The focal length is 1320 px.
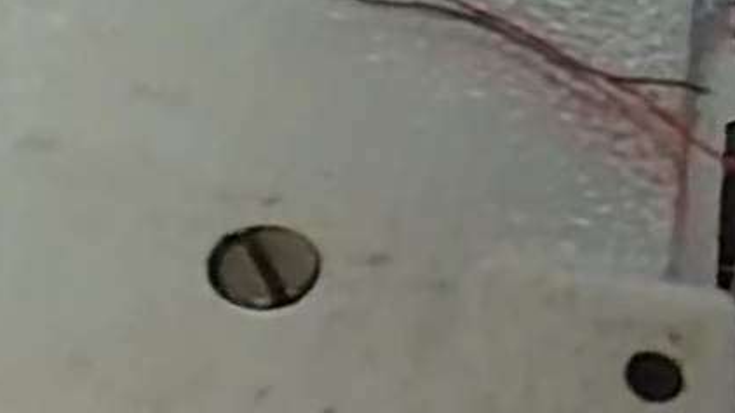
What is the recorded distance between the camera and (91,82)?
107mm

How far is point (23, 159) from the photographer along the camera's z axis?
0.334ft

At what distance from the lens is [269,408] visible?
0.085m

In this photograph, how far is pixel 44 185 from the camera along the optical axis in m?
0.100

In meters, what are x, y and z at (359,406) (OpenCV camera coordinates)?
(0.000, 0.013, 0.086)

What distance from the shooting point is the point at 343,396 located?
0.086m

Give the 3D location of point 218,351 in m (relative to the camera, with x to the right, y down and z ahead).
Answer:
(-0.009, 0.009, 0.087)

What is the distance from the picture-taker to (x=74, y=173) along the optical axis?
0.101 meters

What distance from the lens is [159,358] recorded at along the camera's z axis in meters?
0.087

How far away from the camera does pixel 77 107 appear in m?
0.105

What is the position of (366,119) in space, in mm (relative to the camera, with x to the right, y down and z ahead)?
(0, -7, 102)

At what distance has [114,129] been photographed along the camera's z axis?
0.103m
